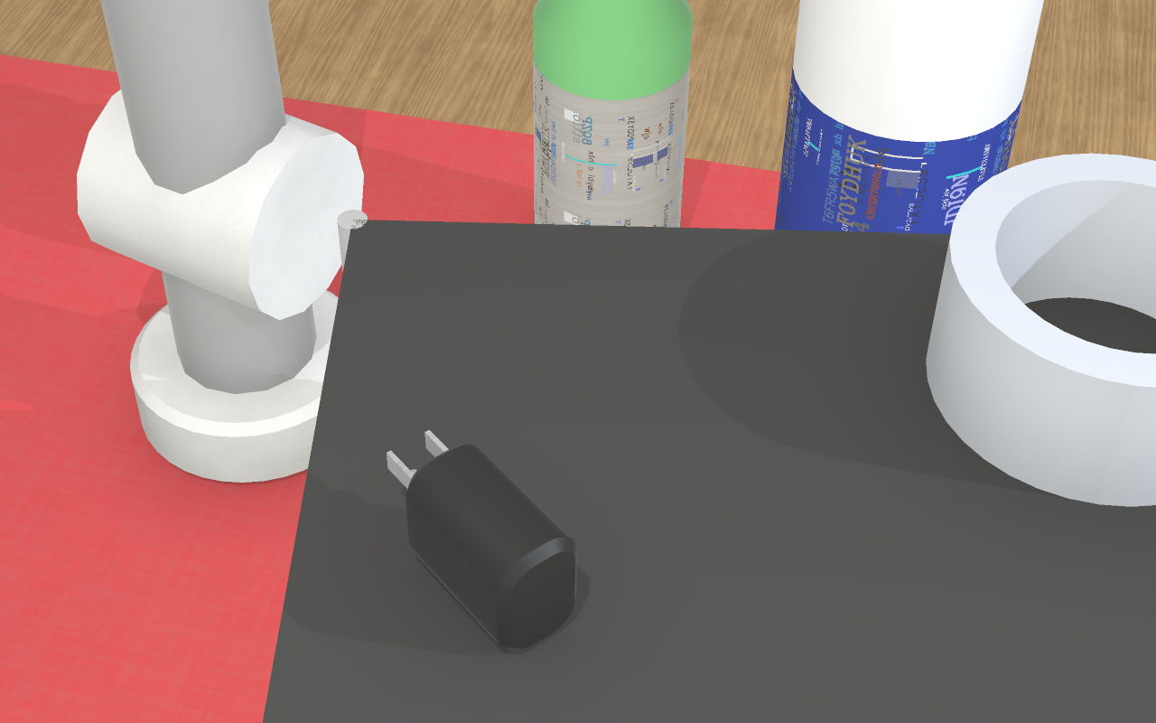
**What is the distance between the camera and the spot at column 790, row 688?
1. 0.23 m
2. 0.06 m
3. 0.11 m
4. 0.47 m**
4. 0.47 m

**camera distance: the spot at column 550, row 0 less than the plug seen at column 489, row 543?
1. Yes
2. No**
2. No

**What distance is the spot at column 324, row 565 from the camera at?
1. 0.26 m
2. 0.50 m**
2. 0.50 m

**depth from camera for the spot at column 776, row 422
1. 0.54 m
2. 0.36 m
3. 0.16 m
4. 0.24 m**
1. 0.54 m

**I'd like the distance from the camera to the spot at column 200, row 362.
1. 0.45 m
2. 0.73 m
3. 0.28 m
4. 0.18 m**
2. 0.73 m

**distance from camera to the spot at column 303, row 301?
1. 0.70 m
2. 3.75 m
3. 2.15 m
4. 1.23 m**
1. 0.70 m

